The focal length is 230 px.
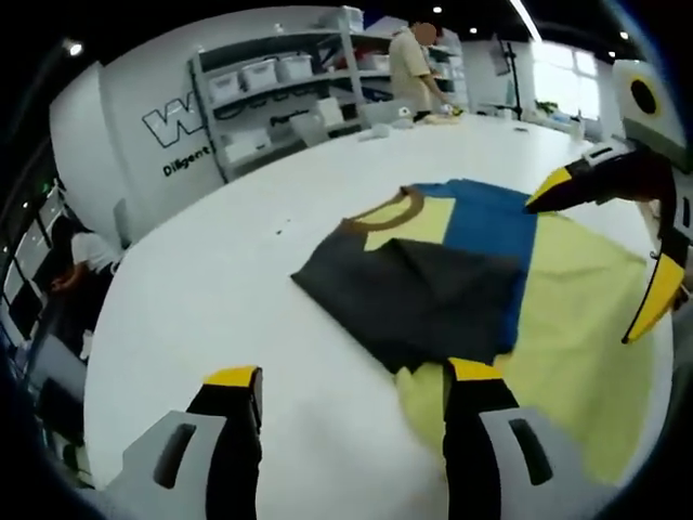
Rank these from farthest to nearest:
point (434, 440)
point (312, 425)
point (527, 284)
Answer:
point (527, 284) > point (312, 425) > point (434, 440)

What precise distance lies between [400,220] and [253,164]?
2234 millimetres

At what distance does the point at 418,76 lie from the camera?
1.34 metres

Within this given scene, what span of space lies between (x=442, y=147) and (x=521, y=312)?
0.57 meters

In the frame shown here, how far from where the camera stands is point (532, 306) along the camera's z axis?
6.10 inches

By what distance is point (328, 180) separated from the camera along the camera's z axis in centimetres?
49.1

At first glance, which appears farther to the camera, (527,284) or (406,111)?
(406,111)

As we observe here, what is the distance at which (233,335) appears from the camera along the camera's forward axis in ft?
0.66

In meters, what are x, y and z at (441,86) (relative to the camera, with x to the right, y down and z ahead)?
(1.529, -2.943, 2.857)

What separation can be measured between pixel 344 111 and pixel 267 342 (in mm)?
2922

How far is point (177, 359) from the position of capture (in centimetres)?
18.2

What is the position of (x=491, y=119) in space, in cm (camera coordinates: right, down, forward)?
(94.2, -94.1, 112.2)

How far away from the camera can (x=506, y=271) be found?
0.612 ft

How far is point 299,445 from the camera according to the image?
0.11 metres

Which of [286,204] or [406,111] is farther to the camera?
[406,111]

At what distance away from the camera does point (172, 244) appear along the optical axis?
1.441ft

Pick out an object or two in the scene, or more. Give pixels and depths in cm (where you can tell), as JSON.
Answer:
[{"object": "yellow template", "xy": [573, 325]}, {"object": "white worktop", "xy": [217, 282], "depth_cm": 27.6}, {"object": "garment", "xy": [432, 293], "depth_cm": 19.1}]

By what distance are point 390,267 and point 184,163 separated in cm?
246.6
